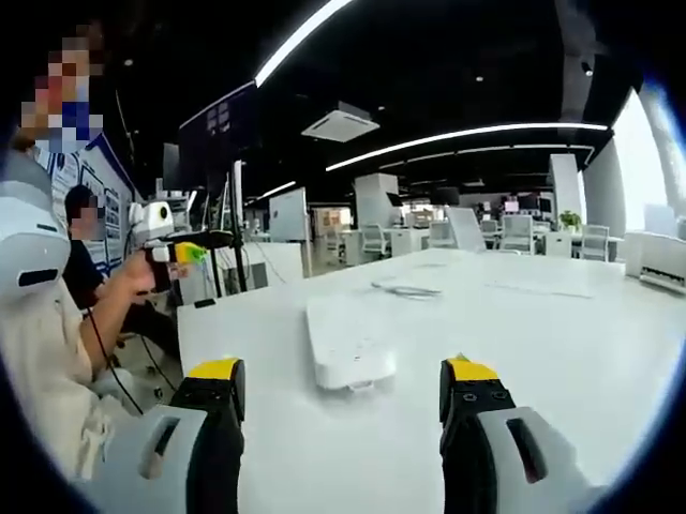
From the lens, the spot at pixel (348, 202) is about 226.3 in away.
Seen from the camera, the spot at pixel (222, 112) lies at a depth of 31.3 in.
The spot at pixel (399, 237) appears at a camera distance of 146.0 in.
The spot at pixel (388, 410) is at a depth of 6.1 in.
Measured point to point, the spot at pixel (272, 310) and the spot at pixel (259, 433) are 12.1 in apart.
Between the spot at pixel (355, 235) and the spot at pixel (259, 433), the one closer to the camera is the spot at pixel (259, 433).
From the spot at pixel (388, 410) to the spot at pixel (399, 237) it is 145.9 in.
